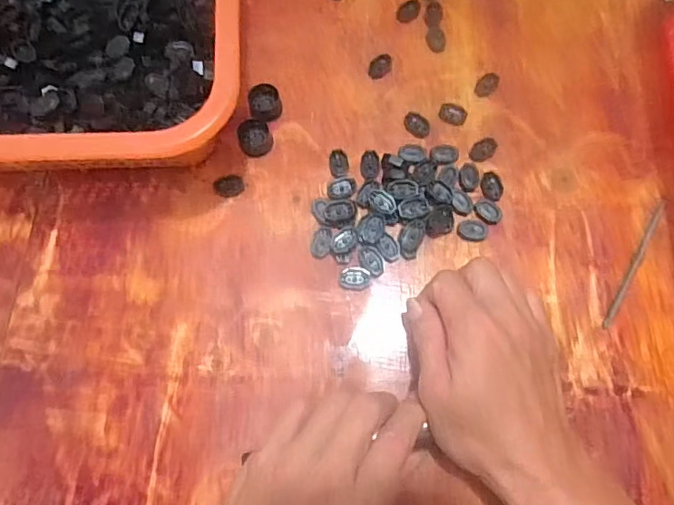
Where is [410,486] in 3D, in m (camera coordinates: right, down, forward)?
(0.047, 0.148, 0.336)

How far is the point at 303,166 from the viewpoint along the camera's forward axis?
400mm

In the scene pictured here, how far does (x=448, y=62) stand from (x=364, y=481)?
0.32 m

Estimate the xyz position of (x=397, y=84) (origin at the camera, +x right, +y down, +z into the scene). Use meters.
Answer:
(0.050, -0.138, 0.419)

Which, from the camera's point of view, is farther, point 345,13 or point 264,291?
point 345,13

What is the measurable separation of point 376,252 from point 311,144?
10.2 cm

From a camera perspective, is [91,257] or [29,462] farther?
[91,257]

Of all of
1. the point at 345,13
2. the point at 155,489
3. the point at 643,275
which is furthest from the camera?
the point at 345,13

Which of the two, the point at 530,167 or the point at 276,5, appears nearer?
the point at 530,167

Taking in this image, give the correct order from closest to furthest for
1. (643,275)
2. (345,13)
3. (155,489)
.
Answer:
(155,489) < (643,275) < (345,13)

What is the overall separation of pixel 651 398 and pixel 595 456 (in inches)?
2.28

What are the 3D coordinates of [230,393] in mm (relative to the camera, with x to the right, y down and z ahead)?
(-71, 94, 355)

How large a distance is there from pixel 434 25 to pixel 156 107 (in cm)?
23.7

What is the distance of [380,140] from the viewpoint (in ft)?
1.32

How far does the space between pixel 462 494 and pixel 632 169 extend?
0.898 ft

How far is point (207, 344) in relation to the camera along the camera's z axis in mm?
365

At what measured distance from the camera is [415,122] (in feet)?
1.33

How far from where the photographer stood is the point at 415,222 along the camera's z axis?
378 mm

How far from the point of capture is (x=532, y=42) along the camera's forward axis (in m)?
0.43

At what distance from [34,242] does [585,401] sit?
1.326 ft

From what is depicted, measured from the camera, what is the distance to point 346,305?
0.37 metres

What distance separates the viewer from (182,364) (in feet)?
1.18

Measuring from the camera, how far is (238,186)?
393mm
